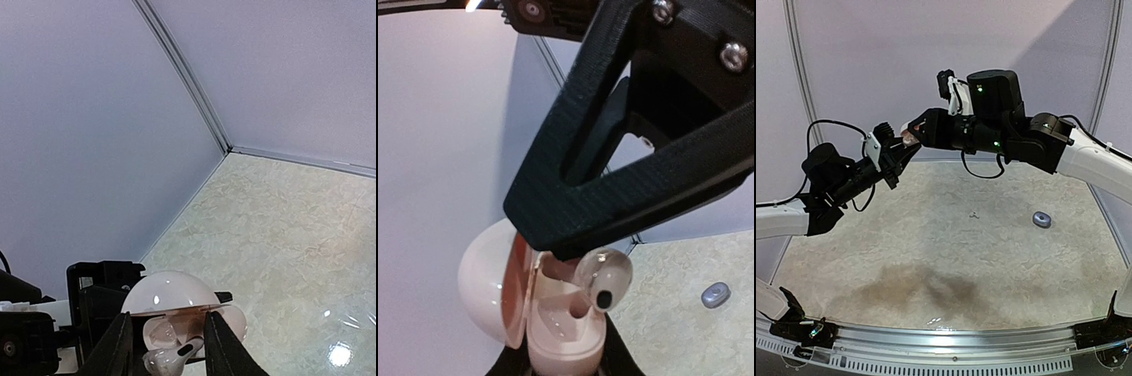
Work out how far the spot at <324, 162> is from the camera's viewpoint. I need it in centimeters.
62.7 cm.

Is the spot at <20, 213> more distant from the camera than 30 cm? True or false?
True.

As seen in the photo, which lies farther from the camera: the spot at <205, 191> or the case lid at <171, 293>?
The spot at <205, 191>.

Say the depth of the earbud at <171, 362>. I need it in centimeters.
9.3 cm.

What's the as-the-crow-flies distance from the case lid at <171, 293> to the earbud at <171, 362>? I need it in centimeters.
3.0 cm.

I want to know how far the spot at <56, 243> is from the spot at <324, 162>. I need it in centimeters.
69.0 cm.

